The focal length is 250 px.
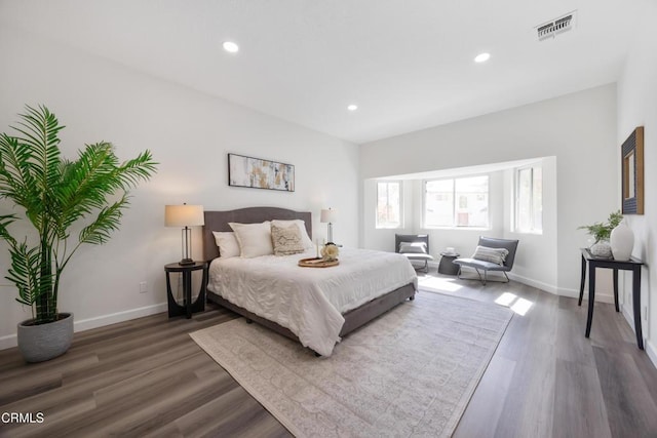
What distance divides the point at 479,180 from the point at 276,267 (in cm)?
476

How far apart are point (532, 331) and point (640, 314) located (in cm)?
79

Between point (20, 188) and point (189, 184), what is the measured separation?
1.48m

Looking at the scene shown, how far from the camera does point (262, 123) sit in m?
4.09

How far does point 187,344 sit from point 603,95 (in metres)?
5.66

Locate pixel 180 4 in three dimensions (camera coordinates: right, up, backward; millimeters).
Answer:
(-1168, 1689, -1990)

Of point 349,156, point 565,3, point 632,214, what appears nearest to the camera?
point 565,3

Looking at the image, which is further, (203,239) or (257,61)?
(203,239)

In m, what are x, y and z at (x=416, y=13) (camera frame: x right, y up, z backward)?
(0.72, 1.69, -2.08)

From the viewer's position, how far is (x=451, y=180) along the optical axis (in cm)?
571

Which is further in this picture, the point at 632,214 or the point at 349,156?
the point at 349,156

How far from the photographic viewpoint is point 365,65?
9.18 ft

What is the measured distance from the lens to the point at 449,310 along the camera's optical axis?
124 inches

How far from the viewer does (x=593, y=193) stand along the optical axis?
3.37 m

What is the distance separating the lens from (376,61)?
2.72 m

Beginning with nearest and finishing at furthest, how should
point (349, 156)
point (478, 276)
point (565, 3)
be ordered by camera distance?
1. point (565, 3)
2. point (478, 276)
3. point (349, 156)

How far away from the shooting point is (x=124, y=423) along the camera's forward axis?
4.80ft

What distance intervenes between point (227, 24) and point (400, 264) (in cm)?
310

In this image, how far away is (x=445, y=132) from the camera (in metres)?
4.66

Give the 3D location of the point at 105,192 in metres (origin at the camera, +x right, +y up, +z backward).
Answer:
(-2.10, 0.25, -2.38)

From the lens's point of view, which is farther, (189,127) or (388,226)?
(388,226)

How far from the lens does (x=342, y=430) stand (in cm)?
141

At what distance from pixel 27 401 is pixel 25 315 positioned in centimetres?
117
